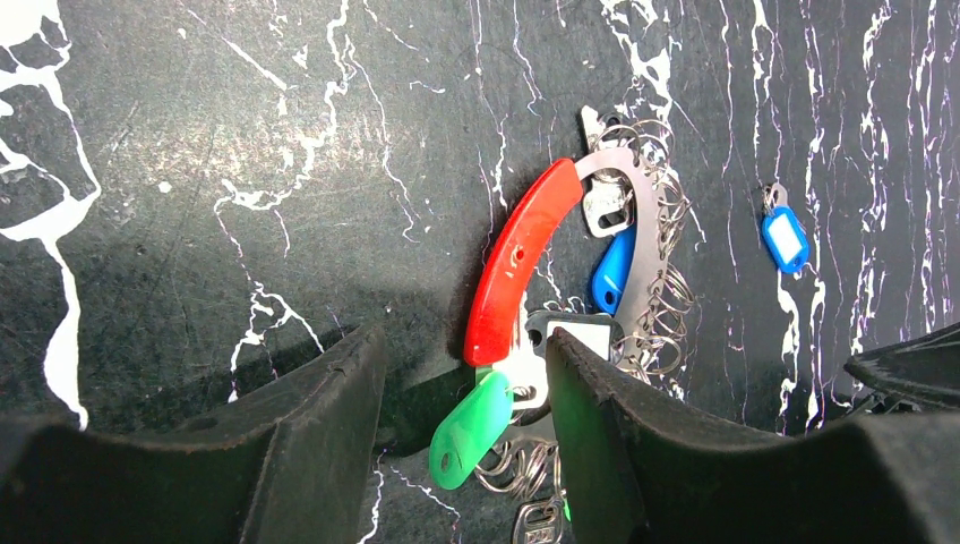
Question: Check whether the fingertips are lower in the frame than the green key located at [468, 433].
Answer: no

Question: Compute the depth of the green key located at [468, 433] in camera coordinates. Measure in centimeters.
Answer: 15.4

